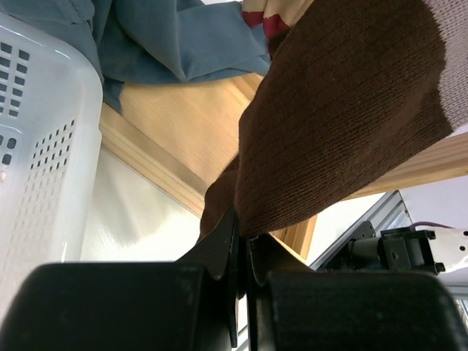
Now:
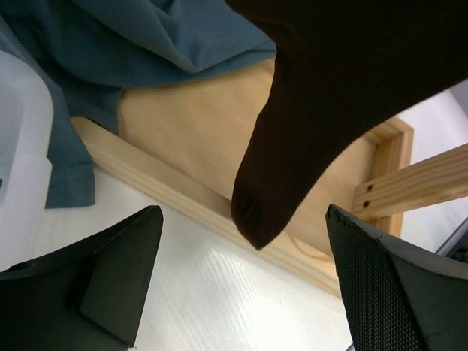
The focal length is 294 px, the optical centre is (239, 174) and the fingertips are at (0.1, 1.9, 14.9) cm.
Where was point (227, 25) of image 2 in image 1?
[212, 46]
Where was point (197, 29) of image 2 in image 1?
[189, 45]
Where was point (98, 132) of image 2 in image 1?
[111, 114]
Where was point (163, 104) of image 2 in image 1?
[152, 99]
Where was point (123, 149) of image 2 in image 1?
[128, 129]
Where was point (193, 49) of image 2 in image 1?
[185, 61]
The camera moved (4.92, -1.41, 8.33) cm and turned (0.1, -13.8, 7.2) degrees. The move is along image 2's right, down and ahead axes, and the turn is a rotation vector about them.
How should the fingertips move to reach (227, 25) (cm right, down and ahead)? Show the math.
Same point in image 1: (212, 46)
Lens distortion: small
Without the rotation = (212, 46) rotated by (-0.1, 13.8, -7.2) degrees = (267, 46)
Disparity in x = 267 - 227 = 40 px
Pixels from centre = 267 - 239 = 28 px
Depth = (focal length · move right - pixels from centre · move ahead) / disparity = (294 · 4.92 - 28 · 8.33) / 40 = (1446.48 - 233.24) / 40 = 1213.24 / 40 = 30.3 cm
Right of the camera = (x - centre x) · depth / focal length = (227 - 239) · 30.3 / 294 = -1.2 cm
Down from the camera = (y - centre y) · depth / focal length = (25 - 174) · 30.3 / 294 = -15.4 cm
From the fingertips = (right, down, depth) - fingertips = (-1.2, -15.4, 30.3) - (0.1, 1.9, 14.9) = (-1.3, -17.3, 15.4) cm
If I closed now, would that point be between the fingertips? no
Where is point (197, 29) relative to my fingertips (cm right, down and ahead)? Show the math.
Same point in image 1: (189, 45)
Lens distortion: small
Without the rotation = (189, 45) rotated by (-0.1, 13.8, -7.2) degrees = (245, 51)
Disparity in x = 245 - 197 = 48 px
Pixels from centre = 245 - 239 = 6 px
Depth = (focal length · move right - pixels from centre · move ahead) / disparity = (294 · 4.92 - 6 · 8.33) / 48 = (1446.48 - 49.98) / 48 = 1396.5 / 48 = 29.1 cm
Right of the camera = (x - centre x) · depth / focal length = (197 - 239) · 29.1 / 294 = -4.2 cm
Down from the camera = (y - centre y) · depth / focal length = (29 - 174) · 29.1 / 294 = -14.4 cm
From the fingertips = (right, down, depth) - fingertips = (-4.2, -14.4, 29.1) - (0.1, 1.9, 14.9) = (-4.3, -16.3, 14.2) cm
If I closed now, would that point be between the fingertips? no
